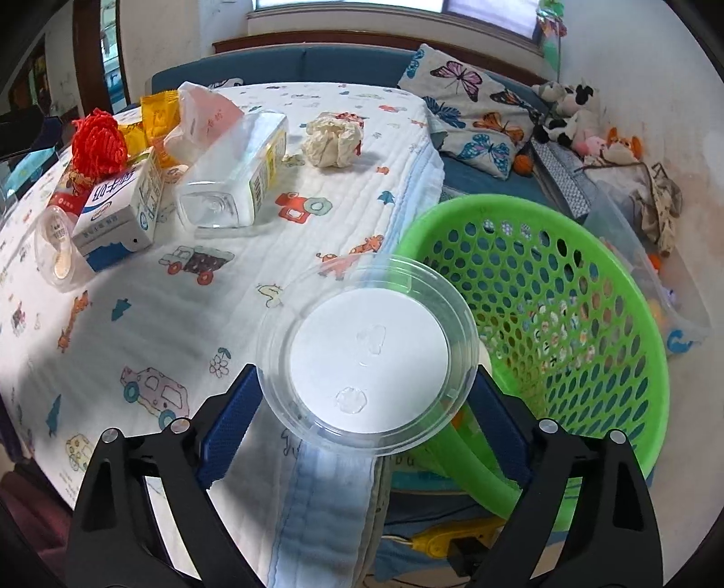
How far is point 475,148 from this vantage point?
2.858ft

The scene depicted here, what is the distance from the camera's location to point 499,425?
0.078 meters

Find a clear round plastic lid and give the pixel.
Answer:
(367,362)

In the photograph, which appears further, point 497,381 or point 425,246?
point 497,381

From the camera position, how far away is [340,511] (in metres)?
0.089

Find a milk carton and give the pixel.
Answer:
(118, 203)

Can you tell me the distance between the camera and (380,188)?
21.4cm

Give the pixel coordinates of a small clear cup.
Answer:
(57, 244)

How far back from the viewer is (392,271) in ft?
0.476

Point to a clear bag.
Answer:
[199, 122]

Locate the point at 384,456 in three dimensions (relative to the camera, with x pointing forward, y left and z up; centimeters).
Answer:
(10.9, -0.9, -7.3)

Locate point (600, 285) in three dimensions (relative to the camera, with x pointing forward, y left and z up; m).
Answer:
(0.216, -0.248, 0.007)

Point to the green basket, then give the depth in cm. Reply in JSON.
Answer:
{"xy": [588, 325], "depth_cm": 23.4}

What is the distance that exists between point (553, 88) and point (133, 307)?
147.8 cm

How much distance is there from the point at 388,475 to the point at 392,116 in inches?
15.85

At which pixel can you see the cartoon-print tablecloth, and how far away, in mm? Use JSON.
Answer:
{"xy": [136, 325], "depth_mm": 127}

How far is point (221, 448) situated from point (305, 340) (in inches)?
2.57

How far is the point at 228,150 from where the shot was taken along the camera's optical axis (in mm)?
169

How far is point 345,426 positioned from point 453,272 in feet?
0.669

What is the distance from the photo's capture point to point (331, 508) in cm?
8.9

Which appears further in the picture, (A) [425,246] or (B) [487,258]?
(B) [487,258]

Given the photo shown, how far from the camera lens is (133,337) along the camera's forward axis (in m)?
0.122

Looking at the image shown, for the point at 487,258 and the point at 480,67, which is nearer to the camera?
the point at 487,258
